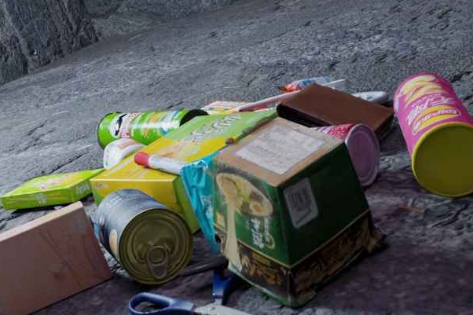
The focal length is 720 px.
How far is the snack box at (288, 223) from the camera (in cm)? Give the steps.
Edge pixels: (245, 136), (314, 297)
Real span ≈ 14.6 cm
Apparent span = √((314 - 245)² + (297 - 136)²) = 175 px
Depth = focal length × real span / apparent span = 720 × 14.6 / 175 = 60.1 cm
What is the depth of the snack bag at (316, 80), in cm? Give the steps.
Edge pixels: (278, 87), (346, 85)
Real span ≈ 10.1 cm
Apparent span = √((346 - 278)² + (87 - 85)²) = 68 px
Depth = focal length × real span / apparent span = 720 × 10.1 / 68 = 106.9 cm
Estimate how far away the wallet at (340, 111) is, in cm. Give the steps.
Edge pixels: (281, 101), (386, 132)
Real span ≈ 13.3 cm
Apparent span = √((386 - 281)² + (132 - 101)²) = 109 px
Depth = focal length × real span / apparent span = 720 × 13.3 / 109 = 87.9 cm
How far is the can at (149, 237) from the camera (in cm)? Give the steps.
Edge pixels: (103, 198), (178, 274)
Real span ≈ 10.8 cm
Apparent span = √((178 - 103)² + (274 - 198)²) = 107 px
Depth = focal length × real span / apparent span = 720 × 10.8 / 107 = 72.7 cm
